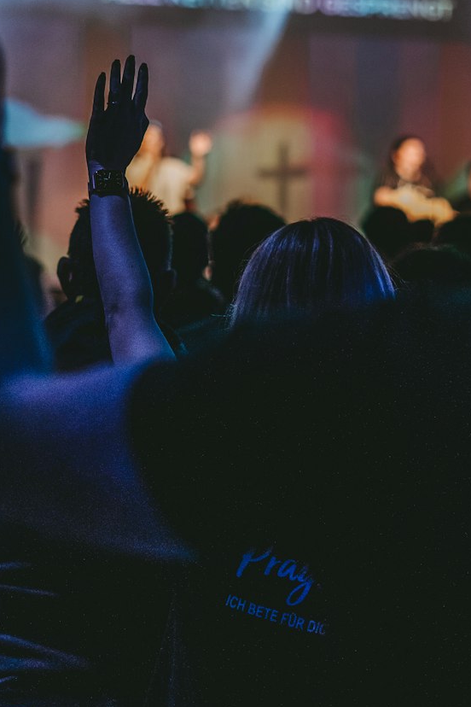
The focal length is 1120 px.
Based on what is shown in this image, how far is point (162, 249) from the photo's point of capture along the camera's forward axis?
2.55 metres

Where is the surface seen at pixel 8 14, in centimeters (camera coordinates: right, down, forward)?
(-249, -369, 1197)

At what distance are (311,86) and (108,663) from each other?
1111cm

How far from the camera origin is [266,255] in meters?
1.65

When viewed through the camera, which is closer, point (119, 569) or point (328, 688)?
point (328, 688)

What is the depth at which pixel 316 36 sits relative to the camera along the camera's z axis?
1248cm

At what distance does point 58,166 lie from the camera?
12.1 m

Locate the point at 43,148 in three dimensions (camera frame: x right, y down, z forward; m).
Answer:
(-2.10, -2.24, 12.07)

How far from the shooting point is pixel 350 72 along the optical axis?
41.3ft

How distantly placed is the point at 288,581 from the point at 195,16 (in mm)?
11765

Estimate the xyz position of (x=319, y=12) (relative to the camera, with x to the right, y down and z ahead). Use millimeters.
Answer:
(957, -3873, 12421)

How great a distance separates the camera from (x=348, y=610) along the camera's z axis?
81cm

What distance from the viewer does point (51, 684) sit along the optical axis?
6.94ft

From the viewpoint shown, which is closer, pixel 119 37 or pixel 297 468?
pixel 297 468

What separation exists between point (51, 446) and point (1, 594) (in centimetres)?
150

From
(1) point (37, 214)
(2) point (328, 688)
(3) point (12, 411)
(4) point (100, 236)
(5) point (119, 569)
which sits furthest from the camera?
(1) point (37, 214)

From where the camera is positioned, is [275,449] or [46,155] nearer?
[275,449]

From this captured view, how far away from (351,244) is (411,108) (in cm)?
1163

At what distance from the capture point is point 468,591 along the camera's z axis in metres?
0.77

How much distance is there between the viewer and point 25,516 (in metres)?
0.74

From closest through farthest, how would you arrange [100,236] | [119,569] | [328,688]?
[328,688]
[100,236]
[119,569]

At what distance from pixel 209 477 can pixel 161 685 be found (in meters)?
0.96

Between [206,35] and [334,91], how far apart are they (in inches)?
63.5
